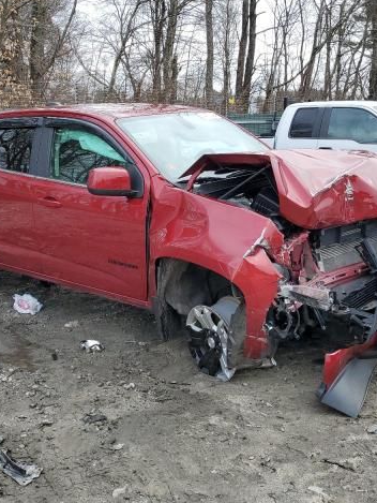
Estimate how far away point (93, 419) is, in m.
3.580
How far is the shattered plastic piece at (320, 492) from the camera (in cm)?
281.2
